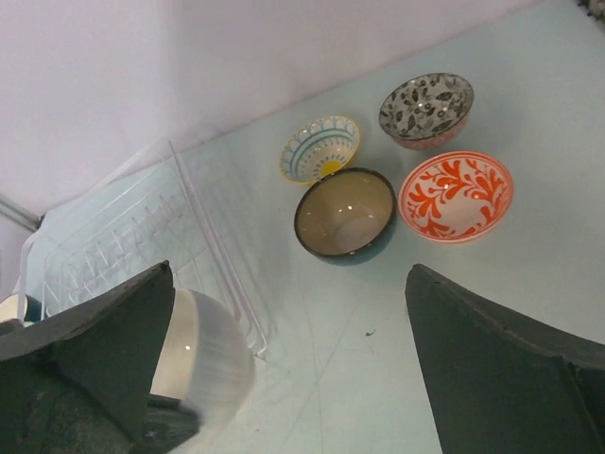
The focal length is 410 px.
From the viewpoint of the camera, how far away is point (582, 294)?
0.379 metres

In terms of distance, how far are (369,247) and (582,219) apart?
216mm

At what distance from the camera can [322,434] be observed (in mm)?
411

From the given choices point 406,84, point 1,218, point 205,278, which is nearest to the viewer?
point 406,84

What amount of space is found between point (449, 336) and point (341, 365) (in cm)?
35.3

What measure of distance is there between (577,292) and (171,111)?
674 millimetres

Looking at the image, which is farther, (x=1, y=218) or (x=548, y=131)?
(x=1, y=218)

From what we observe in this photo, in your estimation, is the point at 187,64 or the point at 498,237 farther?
the point at 187,64

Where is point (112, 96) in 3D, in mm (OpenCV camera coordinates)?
(-338, -232, 715)

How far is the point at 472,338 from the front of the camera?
9.7 cm

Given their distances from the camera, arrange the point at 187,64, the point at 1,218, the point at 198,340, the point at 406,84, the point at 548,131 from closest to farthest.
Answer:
the point at 198,340, the point at 548,131, the point at 406,84, the point at 187,64, the point at 1,218

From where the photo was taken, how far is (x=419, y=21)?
63.0 centimetres

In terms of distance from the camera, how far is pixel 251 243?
596mm

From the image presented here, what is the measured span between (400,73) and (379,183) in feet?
0.908

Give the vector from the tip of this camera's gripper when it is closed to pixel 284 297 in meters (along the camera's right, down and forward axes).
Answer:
(-0.019, 0.073, 0.371)

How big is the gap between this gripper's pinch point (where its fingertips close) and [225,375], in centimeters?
14.9

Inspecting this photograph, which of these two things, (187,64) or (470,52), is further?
(187,64)

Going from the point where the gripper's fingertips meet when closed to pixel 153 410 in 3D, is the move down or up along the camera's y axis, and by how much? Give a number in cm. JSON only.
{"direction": "down", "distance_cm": 8.5}

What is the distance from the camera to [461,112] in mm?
503

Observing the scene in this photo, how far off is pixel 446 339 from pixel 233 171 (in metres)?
0.633

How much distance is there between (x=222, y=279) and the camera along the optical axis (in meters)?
0.584

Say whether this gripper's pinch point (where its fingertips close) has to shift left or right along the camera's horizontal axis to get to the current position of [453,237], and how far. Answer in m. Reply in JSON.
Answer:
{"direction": "right", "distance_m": 0.154}

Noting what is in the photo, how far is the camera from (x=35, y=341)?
0.255 feet

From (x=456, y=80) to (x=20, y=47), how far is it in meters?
0.664

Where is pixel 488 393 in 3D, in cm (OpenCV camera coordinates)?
(4.0, 3.6, 8.9)

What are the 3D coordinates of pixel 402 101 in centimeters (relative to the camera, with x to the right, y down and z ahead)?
(13.5, -16.9, 55.4)

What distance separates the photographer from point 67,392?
78 millimetres
